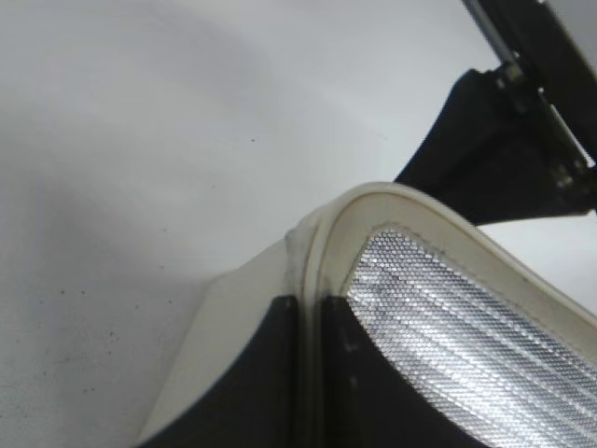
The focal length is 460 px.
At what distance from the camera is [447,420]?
0.227 feet

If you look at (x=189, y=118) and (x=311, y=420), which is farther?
(x=189, y=118)

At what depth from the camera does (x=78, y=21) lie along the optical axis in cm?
26.0

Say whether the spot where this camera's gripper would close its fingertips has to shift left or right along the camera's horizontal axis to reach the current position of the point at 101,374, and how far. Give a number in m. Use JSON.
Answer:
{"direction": "left", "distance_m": 0.095}

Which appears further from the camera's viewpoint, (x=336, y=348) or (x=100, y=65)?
(x=100, y=65)

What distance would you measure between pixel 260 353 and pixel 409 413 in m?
0.031

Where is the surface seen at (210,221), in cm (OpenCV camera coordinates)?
(-5.0, 0.7, 25.7)

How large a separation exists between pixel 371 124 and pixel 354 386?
0.854ft

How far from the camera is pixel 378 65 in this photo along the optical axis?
0.336 meters

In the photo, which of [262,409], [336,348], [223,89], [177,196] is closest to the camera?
[262,409]

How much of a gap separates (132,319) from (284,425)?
18.1 centimetres

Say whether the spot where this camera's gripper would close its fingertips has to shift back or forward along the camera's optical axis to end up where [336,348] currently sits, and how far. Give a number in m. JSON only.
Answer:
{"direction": "back", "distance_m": 0.029}

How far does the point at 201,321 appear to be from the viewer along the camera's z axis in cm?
23.5

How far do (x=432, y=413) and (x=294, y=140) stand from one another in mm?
235

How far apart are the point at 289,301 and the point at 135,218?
0.156 metres

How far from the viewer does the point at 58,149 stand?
0.238 metres

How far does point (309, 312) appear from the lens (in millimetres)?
109

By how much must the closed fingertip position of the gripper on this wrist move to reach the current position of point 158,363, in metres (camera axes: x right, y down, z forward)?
(-0.072, 0.045, 0.108)

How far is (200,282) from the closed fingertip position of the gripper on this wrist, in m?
0.138

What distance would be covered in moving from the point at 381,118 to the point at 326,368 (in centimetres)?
25.1

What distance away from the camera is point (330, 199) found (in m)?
0.289

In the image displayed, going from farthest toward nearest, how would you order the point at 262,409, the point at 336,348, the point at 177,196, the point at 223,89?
the point at 223,89 → the point at 177,196 → the point at 336,348 → the point at 262,409

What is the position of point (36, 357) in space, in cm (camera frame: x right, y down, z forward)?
(-11.9, 6.8, 21.0)

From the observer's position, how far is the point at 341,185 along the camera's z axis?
296mm

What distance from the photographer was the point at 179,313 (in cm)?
23.8

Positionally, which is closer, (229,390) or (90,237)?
(229,390)

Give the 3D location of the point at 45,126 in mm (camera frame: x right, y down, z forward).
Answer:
(-130, -42, 238)
